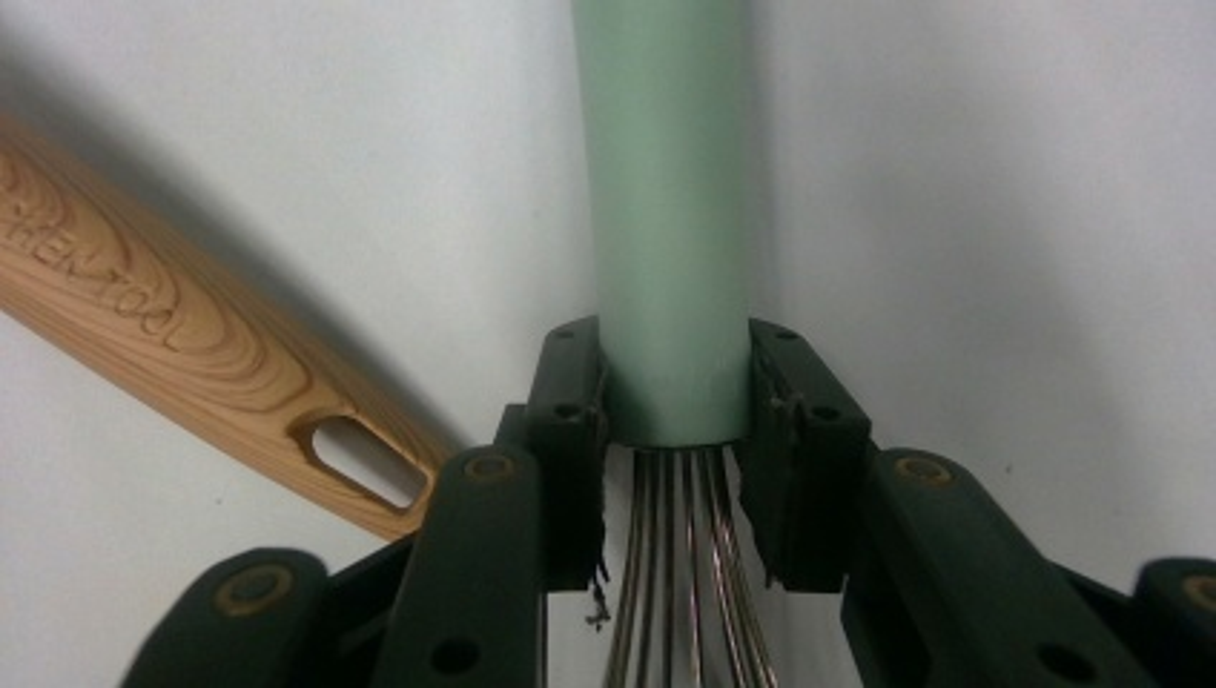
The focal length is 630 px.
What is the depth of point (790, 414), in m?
0.075
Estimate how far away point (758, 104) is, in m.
0.104
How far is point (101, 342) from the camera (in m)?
0.091
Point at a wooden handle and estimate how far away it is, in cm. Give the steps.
Location: (113, 285)
Endpoints: (153, 406), (237, 279)
Size in the image = √((237 - 153)² + (406 - 279)²) = 152 px
Physical size ≈ 2.3 cm
Distance = focal length · physical size / size in the image = 630 · 2.3 / 152 = 9.5 cm
